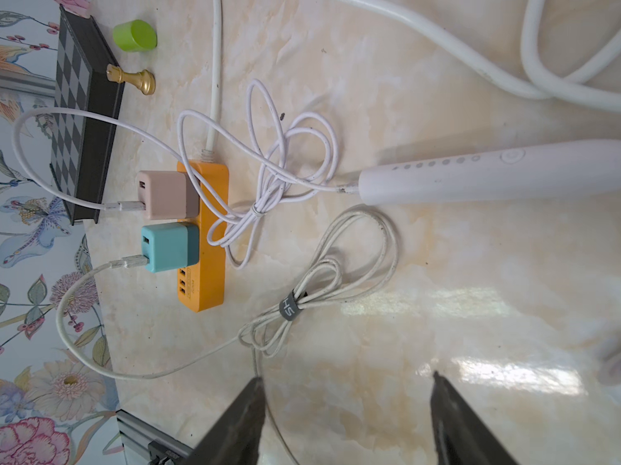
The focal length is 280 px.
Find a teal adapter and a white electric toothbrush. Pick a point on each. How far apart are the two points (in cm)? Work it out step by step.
Teal adapter: at (170, 240), depth ≈ 26.8 cm
White electric toothbrush: at (579, 168), depth ≈ 12.3 cm
Gap across the image ≈ 27.5 cm
Depth gap = 26.8 - 12.3 = 14.5 cm
Distance = √(gap across the image² + depth gap²) = √(27.5² + 14.5²) = 31.1 cm
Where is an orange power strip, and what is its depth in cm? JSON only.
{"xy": [200, 278], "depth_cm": 30.2}
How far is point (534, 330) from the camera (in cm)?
15.7
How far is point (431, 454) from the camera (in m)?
0.204
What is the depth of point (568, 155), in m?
0.125
